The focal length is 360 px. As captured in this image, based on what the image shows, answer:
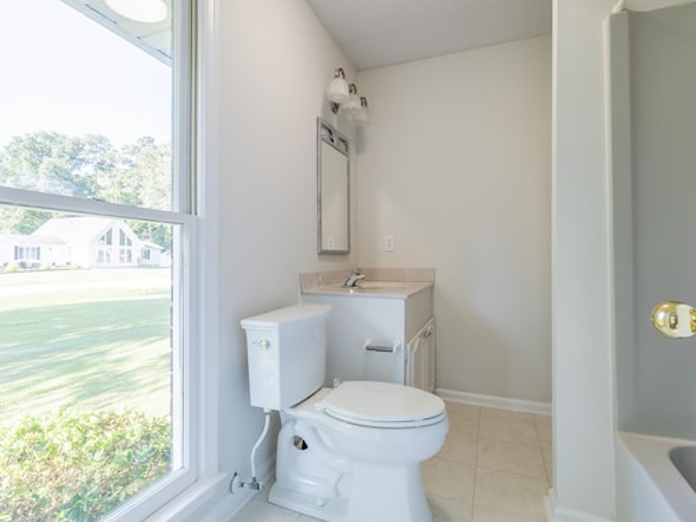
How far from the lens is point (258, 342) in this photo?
135 cm

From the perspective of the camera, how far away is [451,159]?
251 centimetres

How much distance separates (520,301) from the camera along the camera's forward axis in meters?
2.33

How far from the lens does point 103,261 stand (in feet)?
3.38

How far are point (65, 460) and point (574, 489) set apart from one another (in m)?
1.66

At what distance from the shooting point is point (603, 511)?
127 centimetres

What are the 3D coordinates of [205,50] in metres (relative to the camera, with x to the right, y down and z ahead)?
(-0.51, -0.75, 1.30)

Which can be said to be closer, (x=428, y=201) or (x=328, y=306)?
(x=328, y=306)

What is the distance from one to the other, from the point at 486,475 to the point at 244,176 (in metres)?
1.71

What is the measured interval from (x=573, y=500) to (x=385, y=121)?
2428 mm

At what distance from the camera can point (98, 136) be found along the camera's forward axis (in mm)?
1012

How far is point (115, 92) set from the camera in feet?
3.52

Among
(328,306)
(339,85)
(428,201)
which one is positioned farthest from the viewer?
(428,201)

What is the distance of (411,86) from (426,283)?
1413 millimetres

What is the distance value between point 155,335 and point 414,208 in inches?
75.0

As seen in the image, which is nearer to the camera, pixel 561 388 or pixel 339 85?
pixel 561 388

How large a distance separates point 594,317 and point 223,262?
1400mm

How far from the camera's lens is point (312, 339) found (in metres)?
1.51

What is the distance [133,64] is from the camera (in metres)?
1.14

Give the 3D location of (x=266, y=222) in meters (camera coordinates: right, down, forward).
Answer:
(-0.38, -0.17, 1.64)

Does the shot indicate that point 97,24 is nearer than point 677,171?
Yes

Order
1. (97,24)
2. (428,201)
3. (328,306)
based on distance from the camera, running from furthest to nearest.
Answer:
(428,201) > (328,306) > (97,24)

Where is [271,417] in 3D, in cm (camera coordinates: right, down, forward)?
(-36, 74, 166)
